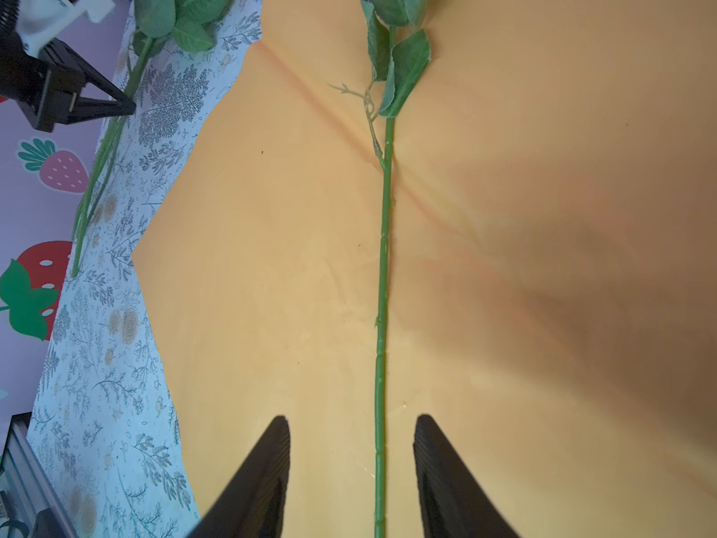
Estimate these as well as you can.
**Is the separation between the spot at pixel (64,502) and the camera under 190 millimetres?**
no

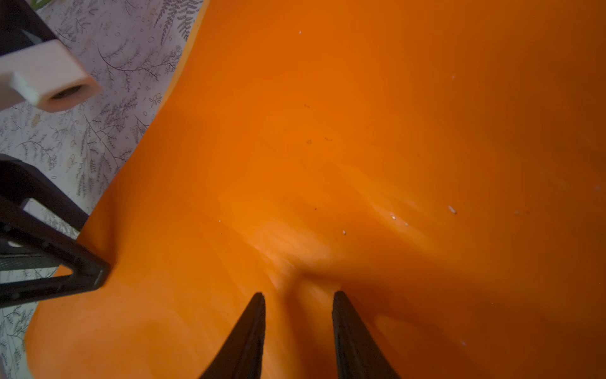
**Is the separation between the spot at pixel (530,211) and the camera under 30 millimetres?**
no

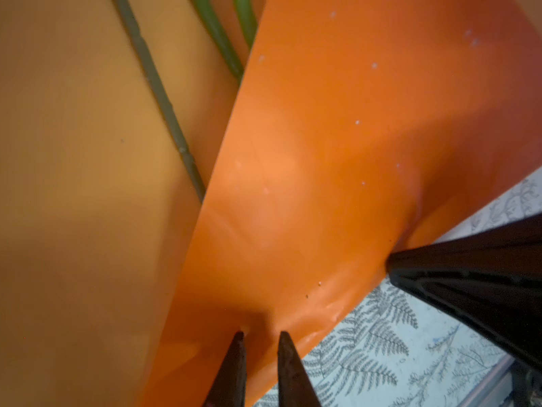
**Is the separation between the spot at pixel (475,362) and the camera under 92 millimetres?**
no

